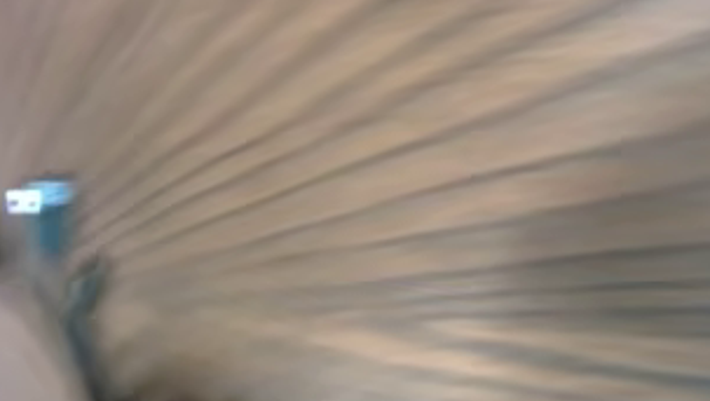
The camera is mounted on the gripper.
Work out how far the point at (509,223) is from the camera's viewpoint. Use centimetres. 12.7 centimetres
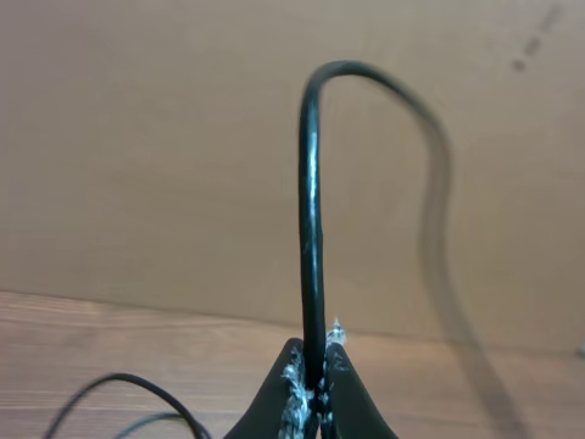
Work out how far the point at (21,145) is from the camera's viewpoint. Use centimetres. 46.8 centimetres
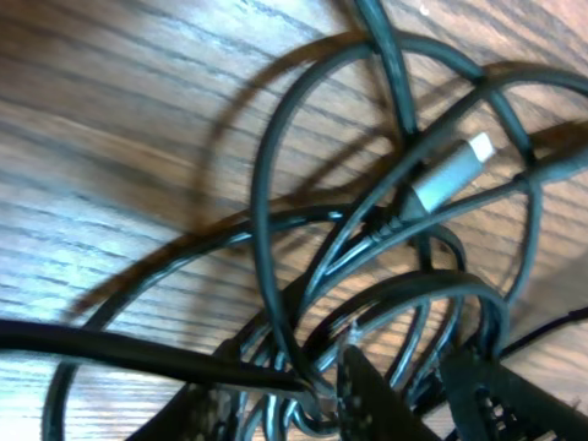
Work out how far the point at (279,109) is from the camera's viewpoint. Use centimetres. 9.0 centimetres
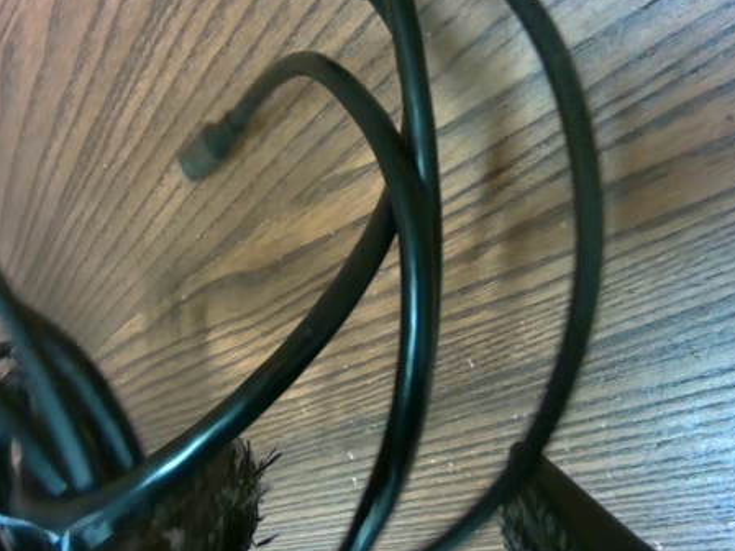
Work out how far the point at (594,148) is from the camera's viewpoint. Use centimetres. 11.8 centimetres
